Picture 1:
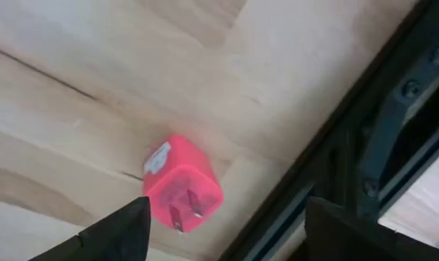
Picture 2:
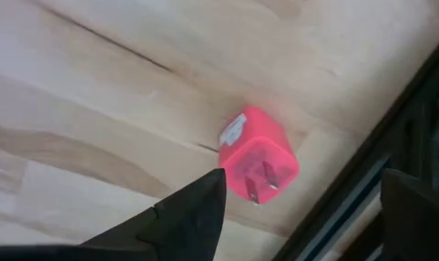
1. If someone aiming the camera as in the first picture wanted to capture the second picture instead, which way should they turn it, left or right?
Left.
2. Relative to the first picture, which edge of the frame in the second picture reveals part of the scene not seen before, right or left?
Left.
